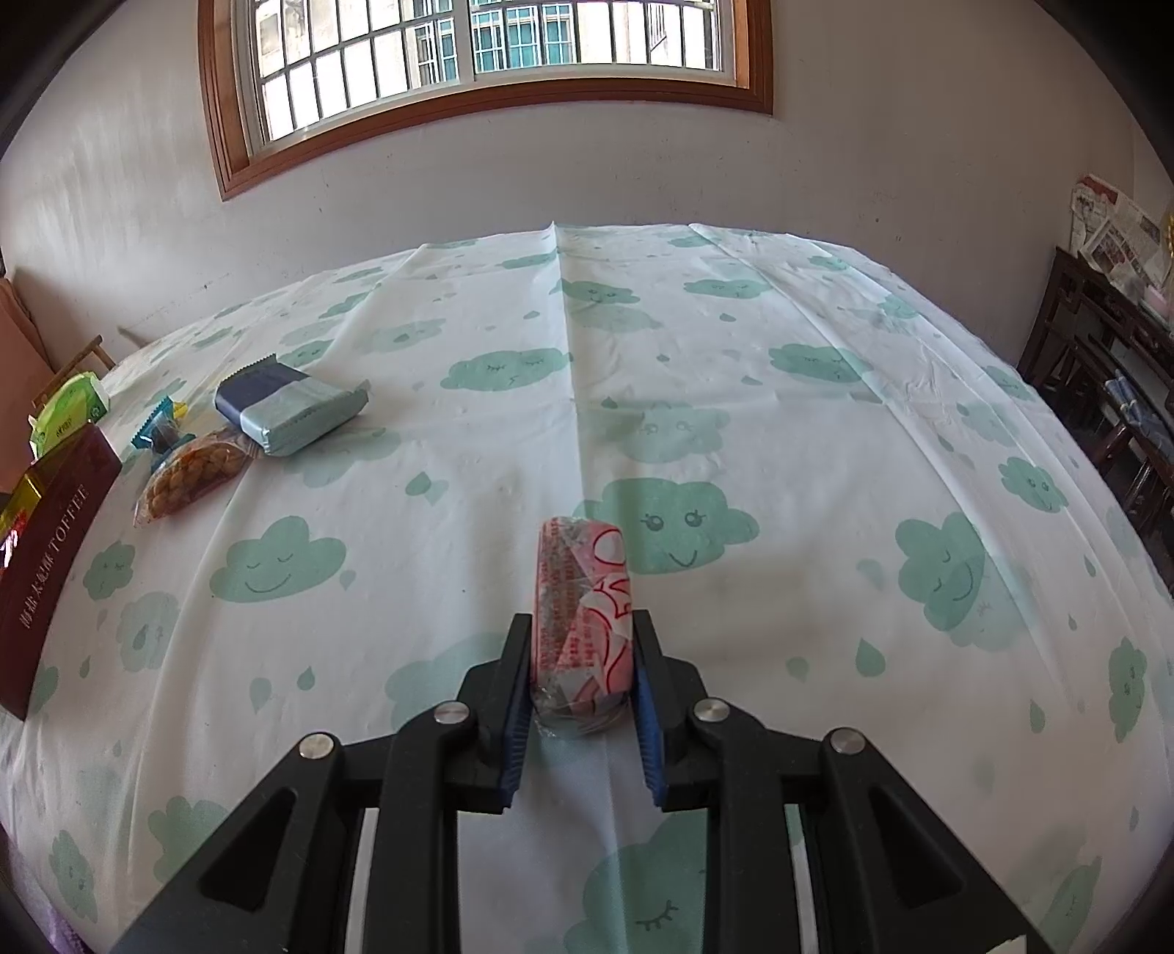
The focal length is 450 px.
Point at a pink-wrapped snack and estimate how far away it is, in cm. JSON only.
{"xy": [584, 610], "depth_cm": 10.2}
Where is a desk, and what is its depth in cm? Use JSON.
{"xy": [808, 456], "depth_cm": 17.8}
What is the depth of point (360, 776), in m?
0.06
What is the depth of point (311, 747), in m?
0.06
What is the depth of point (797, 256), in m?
0.39
